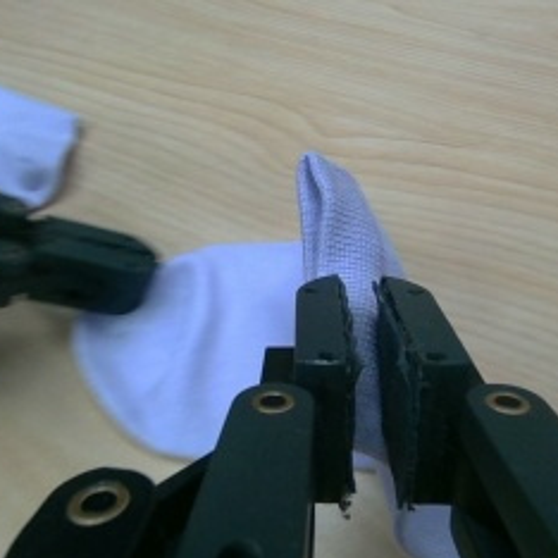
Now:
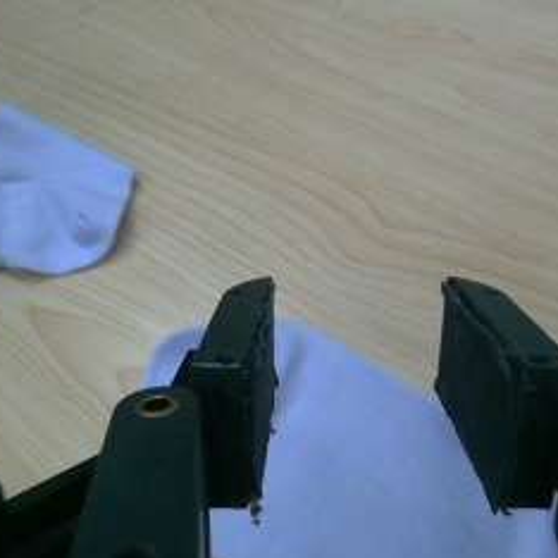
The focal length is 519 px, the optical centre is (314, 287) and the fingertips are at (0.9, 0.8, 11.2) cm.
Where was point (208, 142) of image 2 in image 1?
[147, 85]
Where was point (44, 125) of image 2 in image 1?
out of view
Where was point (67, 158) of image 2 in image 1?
[9, 113]
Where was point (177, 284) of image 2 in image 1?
[122, 213]
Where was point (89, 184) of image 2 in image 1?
[31, 134]
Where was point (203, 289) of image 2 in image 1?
[147, 214]
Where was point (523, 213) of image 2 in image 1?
[460, 106]
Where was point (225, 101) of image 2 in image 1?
[164, 47]
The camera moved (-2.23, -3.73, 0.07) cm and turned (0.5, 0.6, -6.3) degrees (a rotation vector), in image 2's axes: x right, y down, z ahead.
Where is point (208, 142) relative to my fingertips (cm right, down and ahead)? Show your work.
In image 1: (147, 85)
Lens distortion: small
Without the rotation = (147, 85) rotated by (-0.5, -0.6, 6.3) degrees = (165, 72)
Parallax in y = 72 - 142 = -70 px
Pixels from centre = 72 - 287 = -215 px
Depth = (focal length × move down - pixels from centre × move ahead) / parallax = (519 × (-3.73) - (-215) × 0.07) / (-70) = (-1935.87 - (-15.05)) / (-70) = -1920.82 / (-70) = 27.4 cm
Right of the camera = (x - centre x) × depth / focal length = (208 - 314) × 27.4 / 519 = -5.6 cm
Down from the camera = (y - centre y) × depth / focal length = (142 - 287) × 27.4 / 519 = -7.7 cm
Offset = (right, down, depth) - fingertips = (-5.6, -7.7, 27.4) - (0.9, 0.8, 11.2) = (-6.5, -8.5, 16.2) cm
Would the fingertips close on that exact spot? no
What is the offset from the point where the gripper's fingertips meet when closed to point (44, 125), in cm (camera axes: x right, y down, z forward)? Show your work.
In image 1: out of view, so can't triangulate
Depth by eye ≈ 26.0 cm
Right of the camera ≈ -13.7 cm
Down from the camera ≈ -8.2 cm
Offset = (right, down, depth) - fingertips = (-13.7, -8.2, 26.0) - (0.9, 0.8, 11.2) = (-14.6, -9.0, 14.8) cm
Would the fingertips close on that exact spot? no
